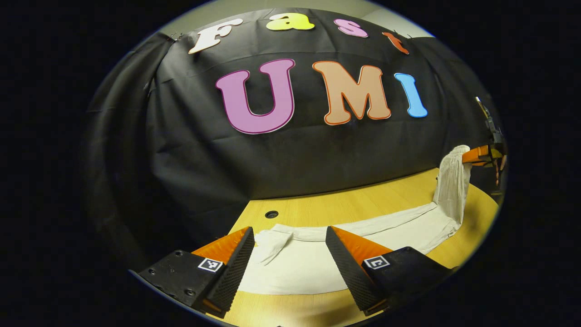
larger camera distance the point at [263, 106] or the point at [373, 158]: The point at [373, 158].
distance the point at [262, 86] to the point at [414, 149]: 75.1 cm.
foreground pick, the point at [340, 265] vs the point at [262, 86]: The point at [340, 265].
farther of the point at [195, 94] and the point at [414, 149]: The point at [414, 149].
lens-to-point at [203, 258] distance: 6.4 cm.
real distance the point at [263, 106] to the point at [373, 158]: 49.9 cm.
